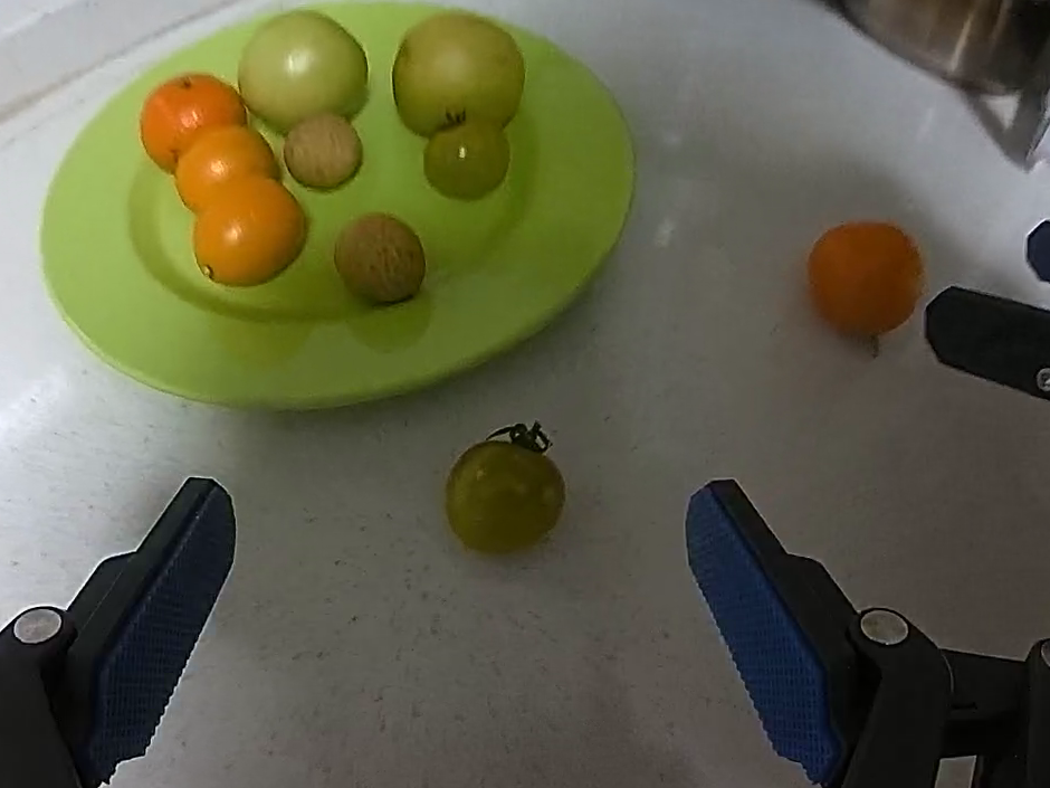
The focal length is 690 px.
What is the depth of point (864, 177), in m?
0.262
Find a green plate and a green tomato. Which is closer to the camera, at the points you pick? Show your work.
Green plate: pixel (514, 255), depth ≈ 21.5 cm
Green tomato: pixel (508, 492), depth ≈ 15.4 cm
Depths: 15.4 < 21.5
Closer to the camera: green tomato
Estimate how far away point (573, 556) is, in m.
0.166
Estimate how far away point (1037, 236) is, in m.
0.151
